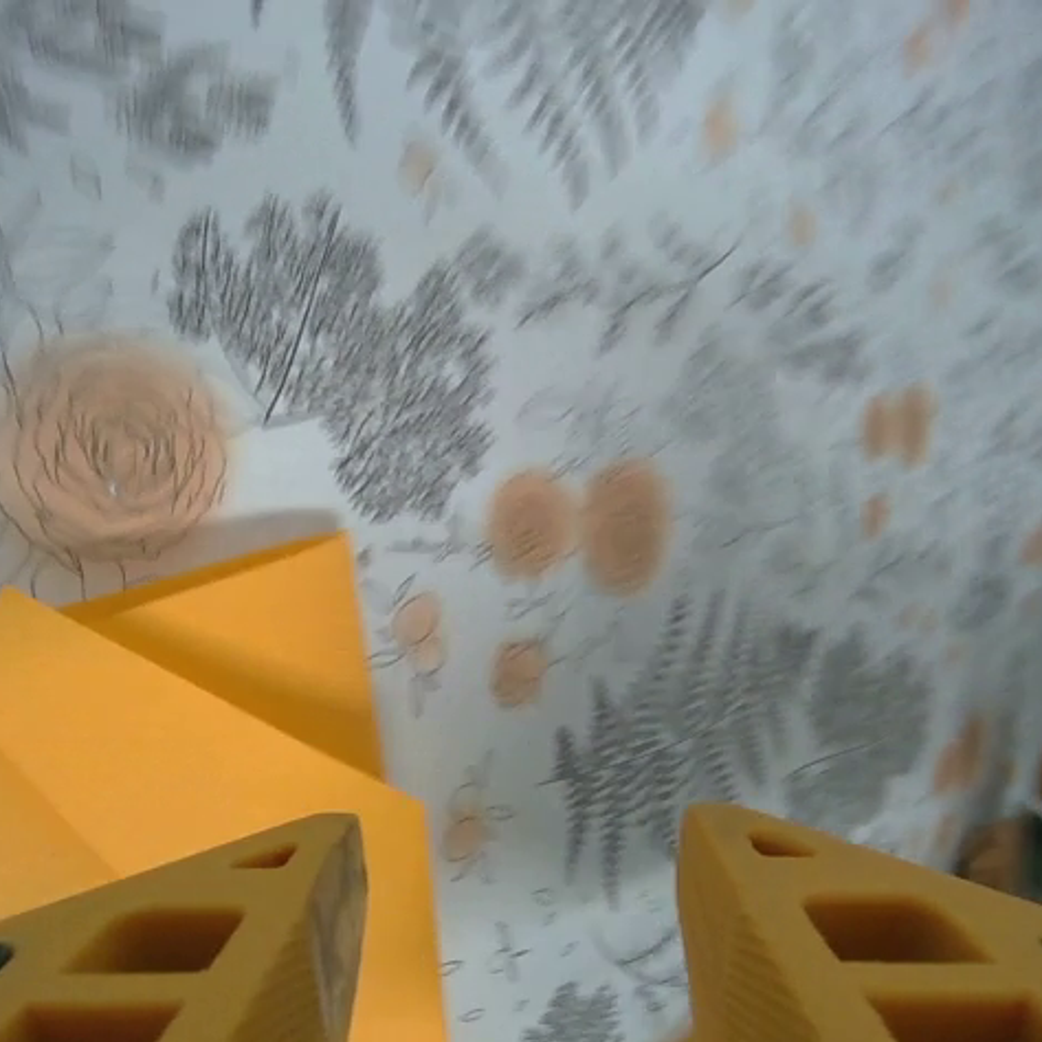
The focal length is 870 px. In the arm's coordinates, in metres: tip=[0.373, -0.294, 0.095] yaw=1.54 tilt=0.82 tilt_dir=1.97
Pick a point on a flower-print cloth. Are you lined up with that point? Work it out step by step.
Flower-print cloth: at (647, 317)
Spot straight below the gripper: (205, 691)
Offset right in the image ≈ 0.150 m
Offset up in the image ≈ 0.074 m
Image right, in the arm's axes = (cos(yaw), sin(yaw)) = (cos(1.54), sin(1.54)) = (0.031, 1.000)
Image up, in the arm's axes = (-sin(yaw), cos(yaw)) = (-1.000, 0.031)
Move = offset right · image right + offset up · image up = 0.150 · (0.031, 1.000) + 0.074 · (-1.000, 0.031) = (-0.069, 0.152) m
Target = tip + move = (0.373, -0.294) + (-0.069, 0.152) = (0.304, -0.142) m
Length of the move = √((-0.069)² + 0.152²) = 0.167 m
Lined up (within 0.02 m)? 0.167 ≥ 0.02, so no
